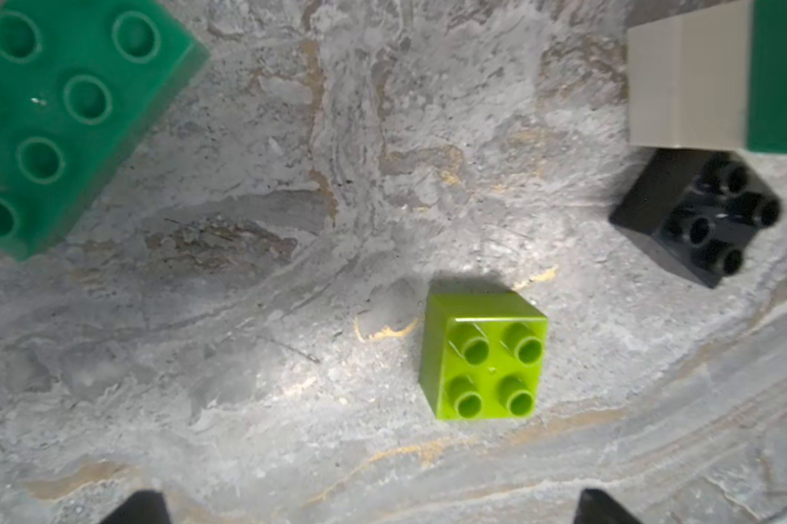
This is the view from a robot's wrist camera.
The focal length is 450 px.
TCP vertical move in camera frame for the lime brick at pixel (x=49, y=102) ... Up
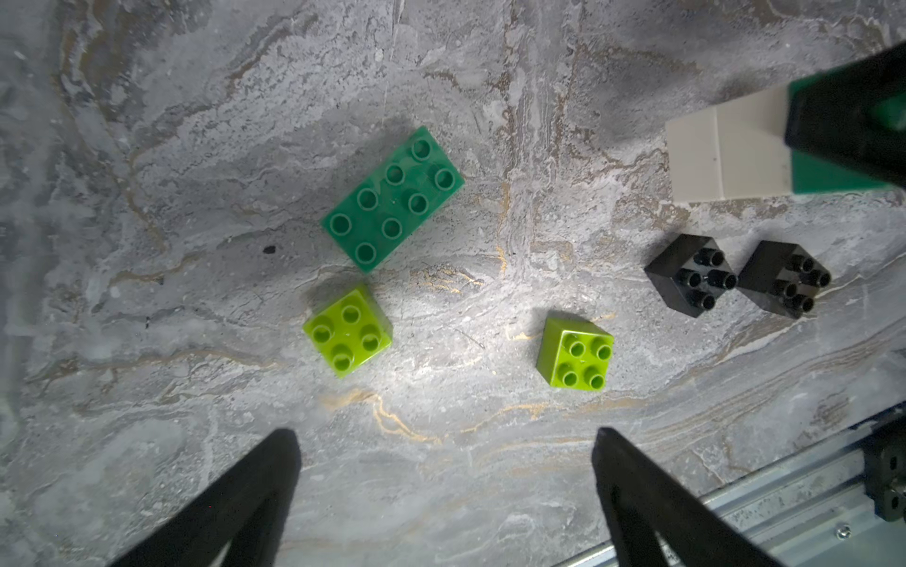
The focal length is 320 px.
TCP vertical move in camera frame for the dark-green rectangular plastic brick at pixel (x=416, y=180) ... Up
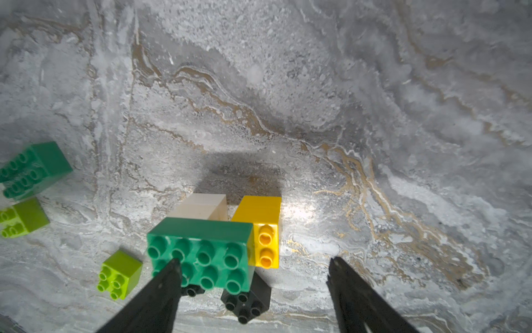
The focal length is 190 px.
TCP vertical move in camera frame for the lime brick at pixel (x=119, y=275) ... Down
